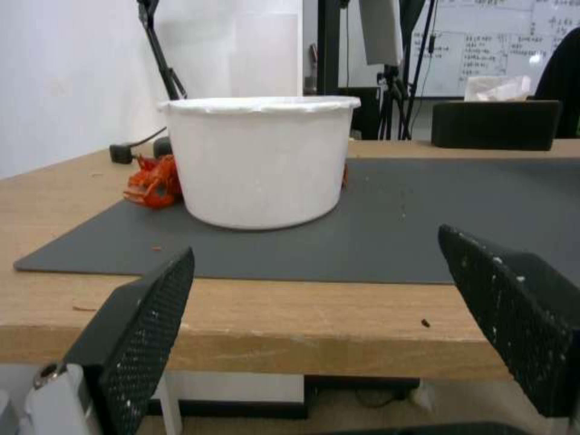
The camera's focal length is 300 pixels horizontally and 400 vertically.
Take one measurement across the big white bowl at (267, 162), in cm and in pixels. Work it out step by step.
Actual size ~ 17.6 cm
Opposite edges: (176, 165), (345, 161)
Size in the image = sqrt((345 - 176)**2 + (165 - 161)**2) = 169 px
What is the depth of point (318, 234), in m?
0.285
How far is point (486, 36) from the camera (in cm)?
229.2
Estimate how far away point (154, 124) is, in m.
0.800
